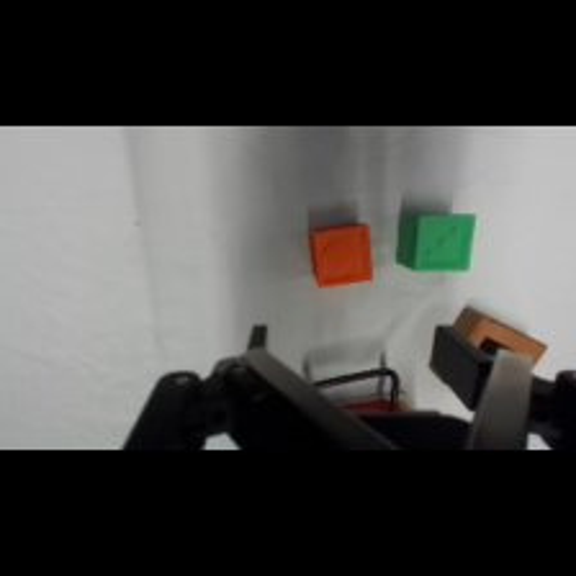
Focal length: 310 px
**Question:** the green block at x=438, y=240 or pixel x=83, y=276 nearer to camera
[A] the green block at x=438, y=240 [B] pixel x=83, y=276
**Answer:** [A] the green block at x=438, y=240

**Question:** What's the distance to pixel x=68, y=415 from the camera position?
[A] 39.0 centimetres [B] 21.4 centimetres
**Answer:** [A] 39.0 centimetres

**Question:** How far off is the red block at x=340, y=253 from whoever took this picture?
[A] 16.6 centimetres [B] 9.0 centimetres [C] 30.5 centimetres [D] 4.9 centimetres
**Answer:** [C] 30.5 centimetres

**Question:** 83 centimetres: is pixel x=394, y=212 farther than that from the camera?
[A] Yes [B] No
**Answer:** [B] No

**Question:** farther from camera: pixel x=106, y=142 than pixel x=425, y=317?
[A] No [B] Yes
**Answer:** [A] No

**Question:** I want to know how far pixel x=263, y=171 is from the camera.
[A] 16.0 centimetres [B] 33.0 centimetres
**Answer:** [B] 33.0 centimetres

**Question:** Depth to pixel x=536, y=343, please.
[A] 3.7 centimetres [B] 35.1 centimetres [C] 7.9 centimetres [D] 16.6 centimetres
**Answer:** [B] 35.1 centimetres

